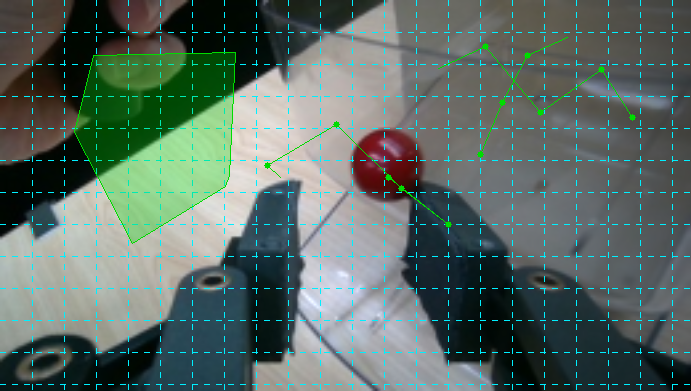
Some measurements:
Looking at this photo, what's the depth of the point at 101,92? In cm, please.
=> 13.9cm.
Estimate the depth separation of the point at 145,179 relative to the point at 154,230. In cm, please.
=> 4.9cm.
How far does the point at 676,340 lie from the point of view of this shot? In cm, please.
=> 19.3cm.
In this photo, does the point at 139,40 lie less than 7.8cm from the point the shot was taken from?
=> No.
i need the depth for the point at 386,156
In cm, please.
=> 9.4cm.
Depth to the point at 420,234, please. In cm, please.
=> 9.3cm.
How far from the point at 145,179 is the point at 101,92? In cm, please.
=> 23.7cm.
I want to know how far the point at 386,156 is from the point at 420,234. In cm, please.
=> 1.9cm.
